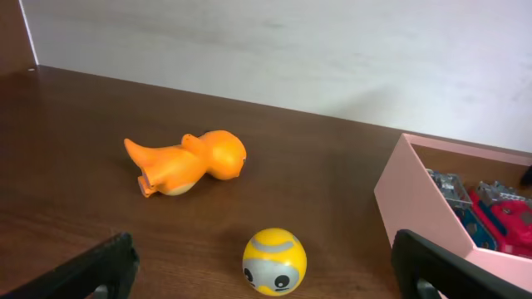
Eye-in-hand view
Input: Looking at the fingertips, which is closer: the orange toy near [174, 165] or the yellow ball toy near [274, 261]?
Output: yellow ball toy
